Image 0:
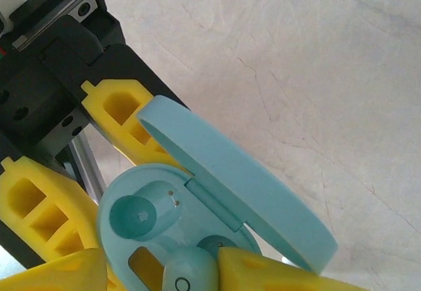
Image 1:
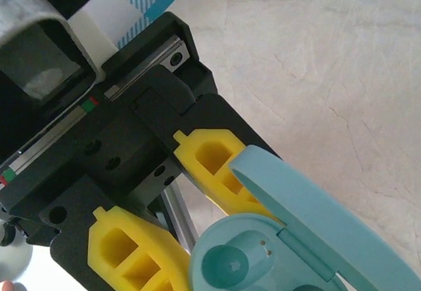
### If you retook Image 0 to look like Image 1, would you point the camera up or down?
Up

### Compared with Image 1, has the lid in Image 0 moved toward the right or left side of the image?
Left

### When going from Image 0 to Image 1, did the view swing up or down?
Up

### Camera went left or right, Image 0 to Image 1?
Left

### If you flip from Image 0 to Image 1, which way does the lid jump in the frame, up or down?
Down

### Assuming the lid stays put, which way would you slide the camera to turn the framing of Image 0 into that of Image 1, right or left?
Left

